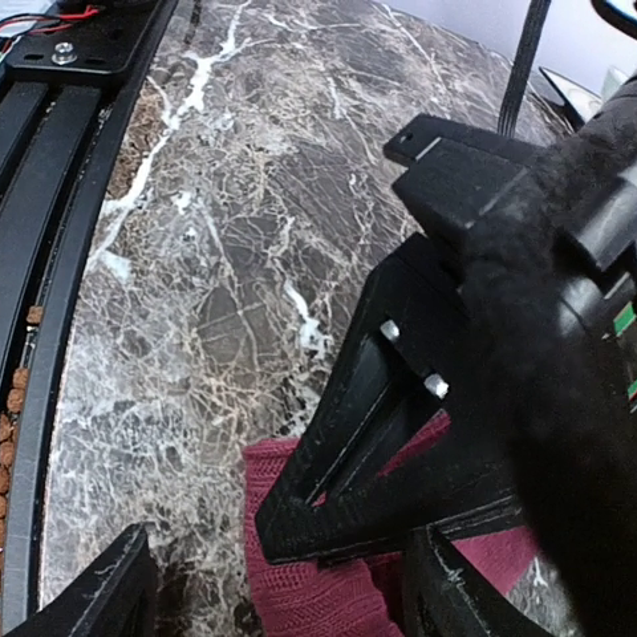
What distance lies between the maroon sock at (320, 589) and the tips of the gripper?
Around 2.2 centimeters.
